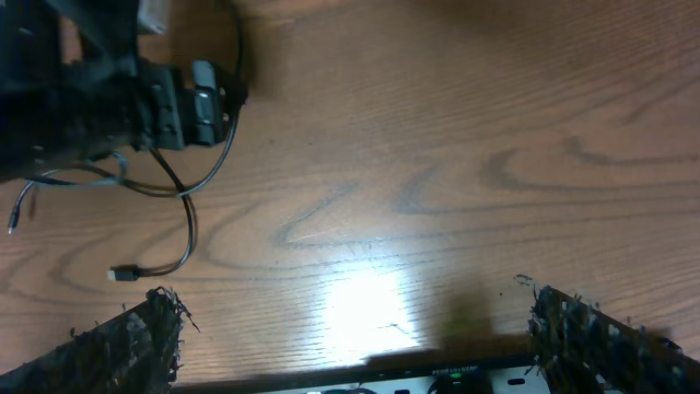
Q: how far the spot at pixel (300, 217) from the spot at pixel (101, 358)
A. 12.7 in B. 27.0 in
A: A. 12.7 in
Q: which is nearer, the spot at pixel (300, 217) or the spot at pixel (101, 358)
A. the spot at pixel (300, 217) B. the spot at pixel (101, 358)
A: B. the spot at pixel (101, 358)
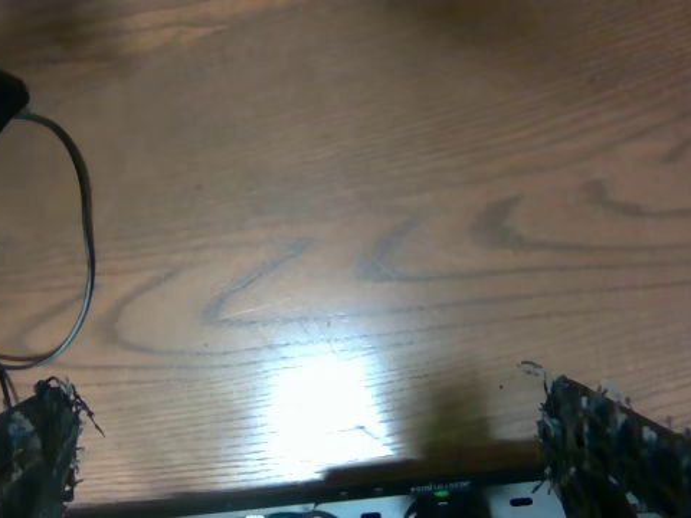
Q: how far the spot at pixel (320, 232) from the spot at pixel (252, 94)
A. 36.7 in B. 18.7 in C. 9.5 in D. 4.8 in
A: D. 4.8 in
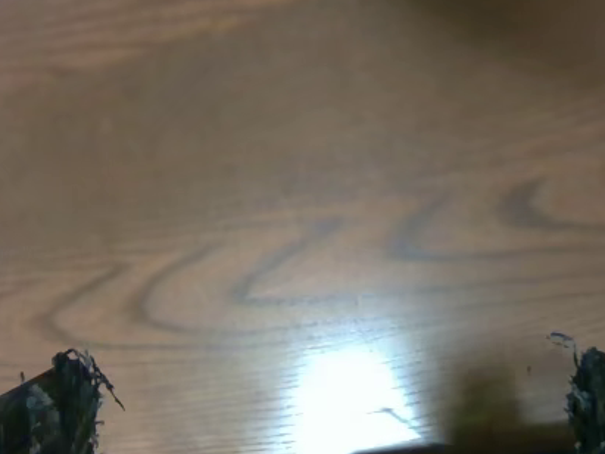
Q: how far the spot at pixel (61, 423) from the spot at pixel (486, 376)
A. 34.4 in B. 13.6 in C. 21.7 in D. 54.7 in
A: B. 13.6 in
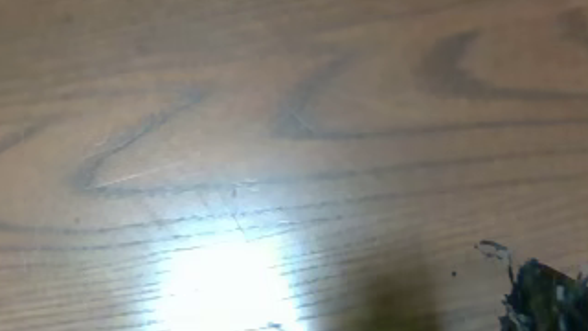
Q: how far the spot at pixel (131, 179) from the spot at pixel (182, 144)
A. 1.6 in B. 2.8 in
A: A. 1.6 in
